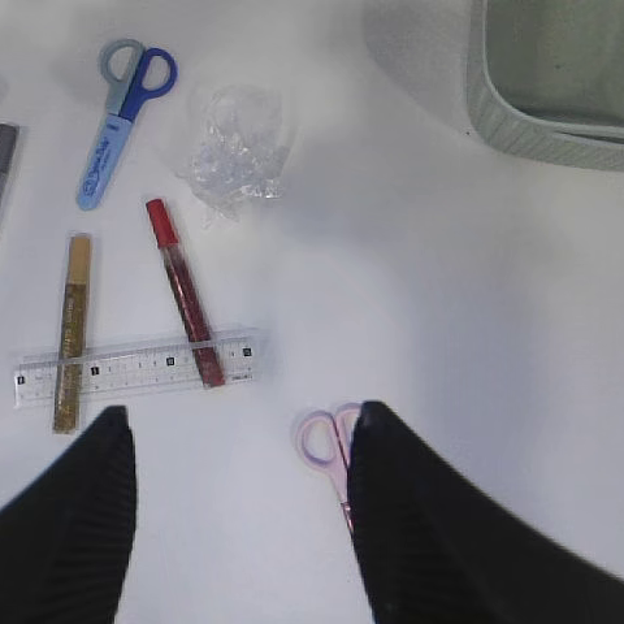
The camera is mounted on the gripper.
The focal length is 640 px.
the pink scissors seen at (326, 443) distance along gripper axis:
222 millimetres
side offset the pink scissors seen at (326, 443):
59 millimetres to the right
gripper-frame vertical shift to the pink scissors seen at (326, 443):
181 millimetres down
